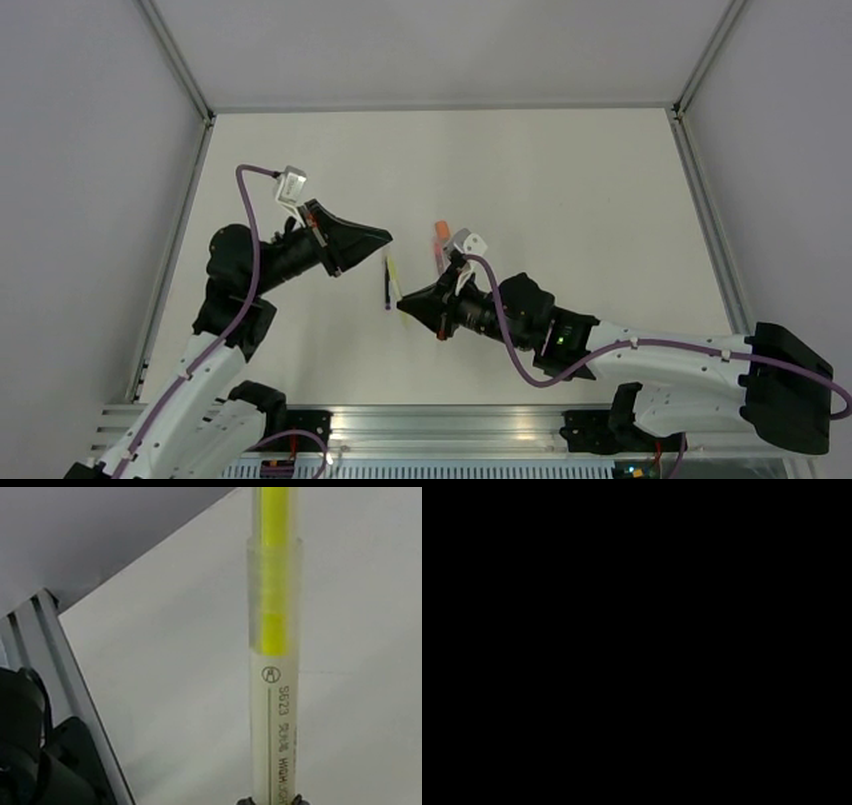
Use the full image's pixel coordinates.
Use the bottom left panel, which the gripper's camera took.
**Question:** The pale yellow pen at 274,585 or the point at 350,571: which one is farther away from the camera?
**Answer:** the point at 350,571

**Question:** In terms of depth, which comes first from the camera: the point at 194,706 or the point at 120,661?
**Answer:** the point at 194,706

**Question:** At what distance from the camera does the point at 301,749 appear?
**Answer:** around 40.9 centimeters

**Question:** Is the point at 327,581 at less than 20 centimeters from the camera? Reply YES or NO.
**Answer:** NO

**Question:** Which is nearer to the camera, would you say: the point at 137,602 or the point at 414,657?
**Answer:** the point at 414,657

**Question:** how far the pale yellow pen at 274,585 from the point at 327,581
**Answer:** around 39.5 centimeters

